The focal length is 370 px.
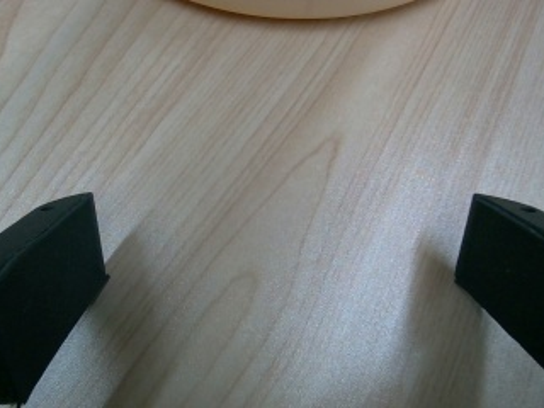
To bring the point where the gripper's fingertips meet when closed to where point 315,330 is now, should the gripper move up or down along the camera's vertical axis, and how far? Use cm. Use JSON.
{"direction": "down", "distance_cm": 2.5}

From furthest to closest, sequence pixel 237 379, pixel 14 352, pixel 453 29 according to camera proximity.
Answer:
pixel 453 29 → pixel 237 379 → pixel 14 352

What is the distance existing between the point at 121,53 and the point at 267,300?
100mm

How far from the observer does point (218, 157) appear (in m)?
0.113

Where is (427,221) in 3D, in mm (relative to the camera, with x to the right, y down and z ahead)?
(45, 5, 109)

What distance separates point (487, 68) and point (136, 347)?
145 millimetres

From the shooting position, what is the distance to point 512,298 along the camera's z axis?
0.076 metres

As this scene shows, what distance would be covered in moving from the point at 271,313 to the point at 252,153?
0.048m

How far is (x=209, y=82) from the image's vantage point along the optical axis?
0.125 metres

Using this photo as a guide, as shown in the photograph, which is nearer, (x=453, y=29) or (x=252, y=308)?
(x=252, y=308)

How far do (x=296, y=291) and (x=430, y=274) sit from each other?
37 mm

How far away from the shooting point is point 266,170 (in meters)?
0.112

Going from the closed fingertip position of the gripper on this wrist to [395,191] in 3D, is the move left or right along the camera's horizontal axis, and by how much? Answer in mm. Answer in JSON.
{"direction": "right", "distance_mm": 34}

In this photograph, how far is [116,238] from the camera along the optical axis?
101 millimetres

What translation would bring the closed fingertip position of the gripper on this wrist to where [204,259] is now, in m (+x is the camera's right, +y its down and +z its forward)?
(-0.021, 0.008, -0.014)

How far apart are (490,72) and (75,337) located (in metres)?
0.156

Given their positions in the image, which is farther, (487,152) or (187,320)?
(487,152)

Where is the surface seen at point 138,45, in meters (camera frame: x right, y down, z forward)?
(-0.048, -0.057, 0.130)

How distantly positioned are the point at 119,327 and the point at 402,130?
0.102 metres

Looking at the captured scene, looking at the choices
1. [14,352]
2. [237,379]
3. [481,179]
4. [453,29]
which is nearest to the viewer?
[14,352]

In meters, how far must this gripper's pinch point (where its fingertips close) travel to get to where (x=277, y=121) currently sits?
0.035

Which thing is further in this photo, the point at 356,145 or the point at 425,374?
the point at 356,145

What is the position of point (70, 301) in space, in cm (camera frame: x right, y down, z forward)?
(-4.0, 1.9, 7.1)

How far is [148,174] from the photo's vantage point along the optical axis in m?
0.109

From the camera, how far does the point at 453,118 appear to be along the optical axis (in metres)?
0.125

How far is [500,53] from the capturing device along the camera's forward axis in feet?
0.453

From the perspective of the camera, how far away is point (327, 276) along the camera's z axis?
3.96 inches
